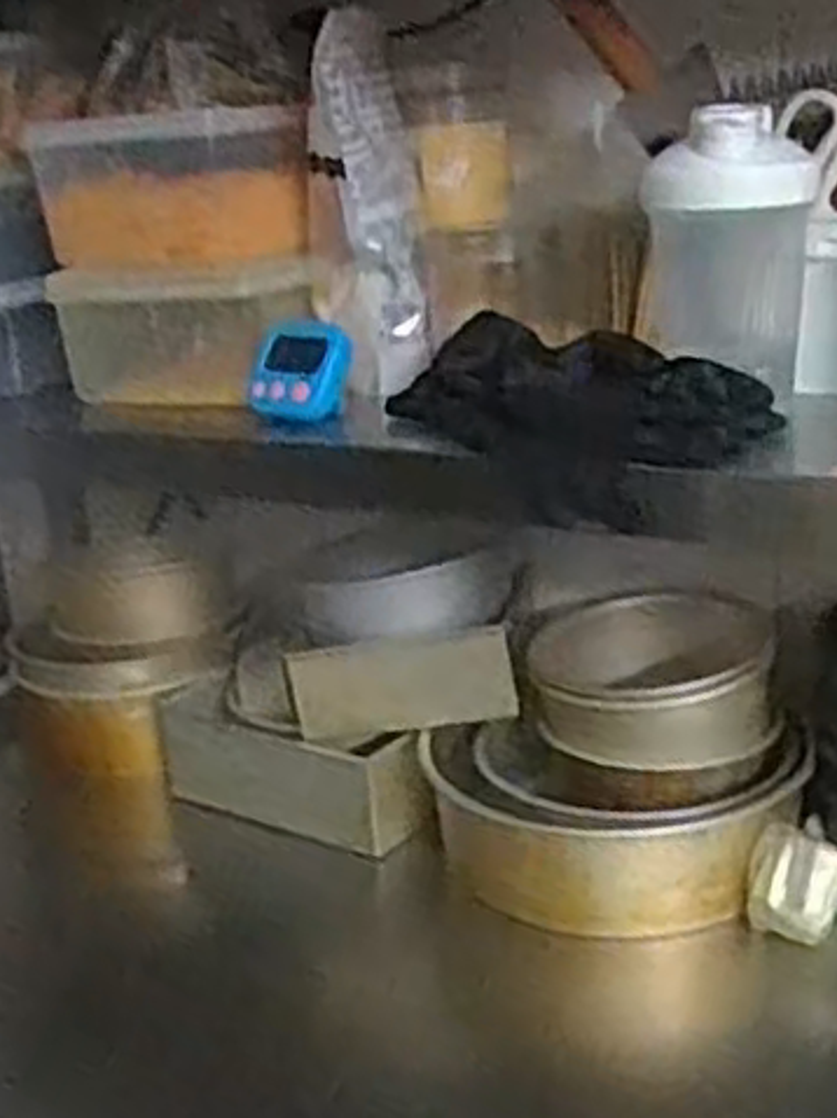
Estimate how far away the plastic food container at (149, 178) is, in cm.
91.8
